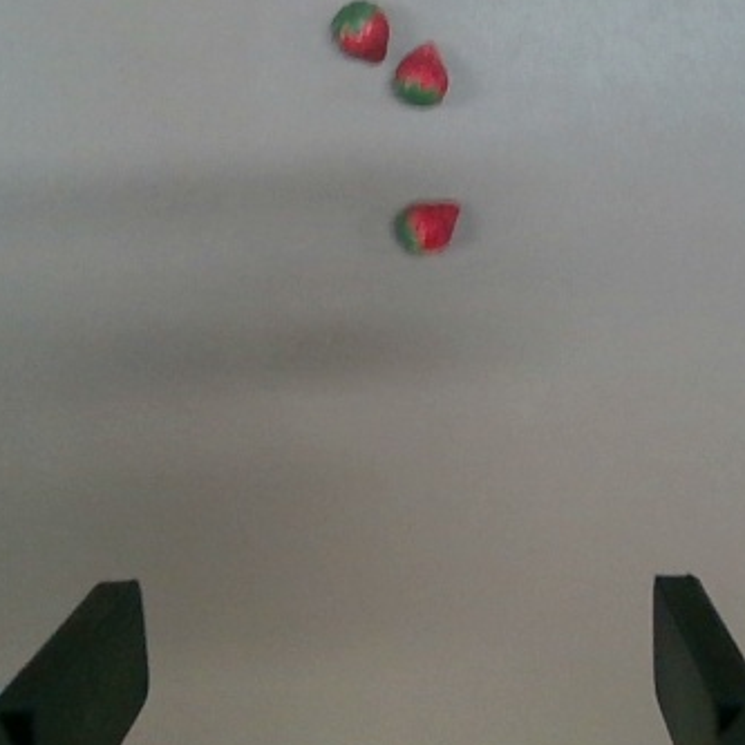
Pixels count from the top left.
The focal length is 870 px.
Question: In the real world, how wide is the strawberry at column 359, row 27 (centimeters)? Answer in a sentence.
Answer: The physical width of the strawberry at column 359, row 27 comes out to 3.2 cm.

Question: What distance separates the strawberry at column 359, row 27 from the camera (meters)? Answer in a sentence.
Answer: The camera is separated from the strawberry at column 359, row 27 by 0.479 m.

